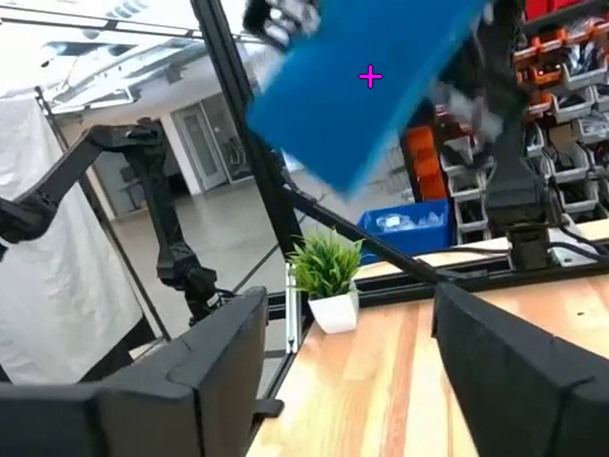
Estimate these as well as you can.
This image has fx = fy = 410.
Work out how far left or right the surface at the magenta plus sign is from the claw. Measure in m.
Should be 0.014 metres to the right.
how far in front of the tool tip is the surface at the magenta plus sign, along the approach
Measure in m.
It's 0.079 metres.
